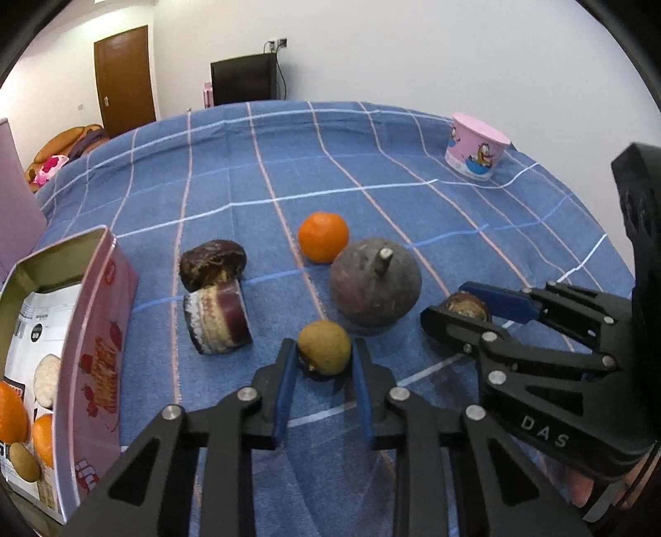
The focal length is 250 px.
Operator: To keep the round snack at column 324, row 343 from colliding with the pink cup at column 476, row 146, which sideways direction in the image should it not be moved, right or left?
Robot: Right.
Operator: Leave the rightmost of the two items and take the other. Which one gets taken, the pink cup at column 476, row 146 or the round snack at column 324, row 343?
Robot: The round snack.
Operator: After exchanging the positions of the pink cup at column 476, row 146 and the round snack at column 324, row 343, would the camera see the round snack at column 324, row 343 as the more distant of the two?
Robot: Yes.
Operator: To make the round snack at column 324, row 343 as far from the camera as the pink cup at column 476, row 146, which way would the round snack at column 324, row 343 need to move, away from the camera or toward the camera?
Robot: Away from the camera.
